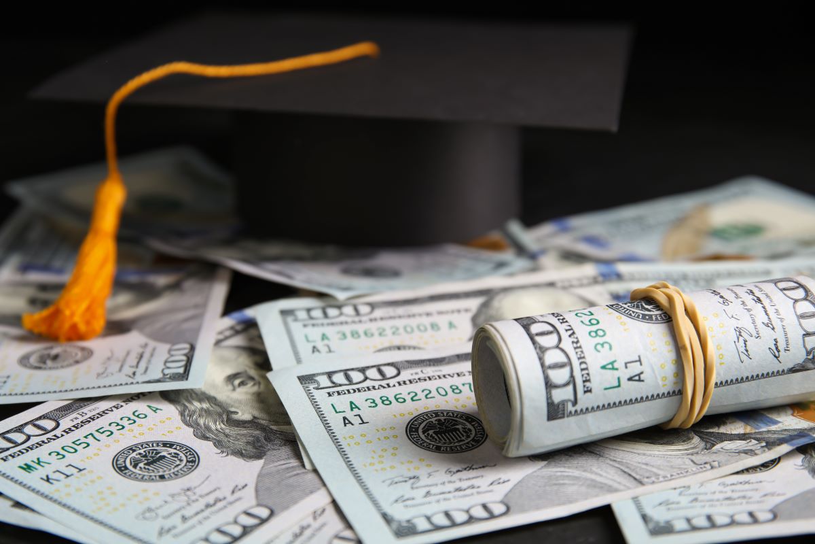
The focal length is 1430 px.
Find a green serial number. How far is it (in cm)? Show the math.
Position in the image: (386, 332)
Endpoints: (305, 338), (456, 326)
Size in pixels = √((456 − 305)² + (338 − 326)²) = 151 px
True size ≈ 4.0 cm
Depth = focal length × true size ÷ size in pixels = 1430 × 4.0 ÷ 151 = 37.9 cm
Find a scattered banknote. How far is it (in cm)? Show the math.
Position in the image: (347, 264)
Endpoints: (148, 241), (530, 268)
Size in pixels = √((530 − 148)² + (268 − 241)²) = 383 px
True size ≈ 11.2 cm
Depth = focal length × true size ÷ size in pixels = 1430 × 11.2 ÷ 383 = 41.8 cm
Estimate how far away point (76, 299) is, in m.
0.368
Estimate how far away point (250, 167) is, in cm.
43.2
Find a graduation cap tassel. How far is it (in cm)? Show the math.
Position in the image: (111, 200)
Endpoints: (30, 330), (363, 41)
Size in pixels = √((363 − 30)² + (330 − 41)²) = 441 px
True size ≈ 11.7 cm
Depth = focal length × true size ÷ size in pixels = 1430 × 11.7 ÷ 441 = 37.9 cm
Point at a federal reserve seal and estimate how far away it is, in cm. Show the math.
Position in the image: (155, 462)
Endpoints: (113, 463), (198, 459)
Size in pixels = √((198 − 113)² + (463 − 459)²) = 85 px
True size ≈ 1.9 cm
Depth = focal length × true size ÷ size in pixels = 1430 × 1.9 ÷ 85 = 32.0 cm
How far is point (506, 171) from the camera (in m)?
0.441
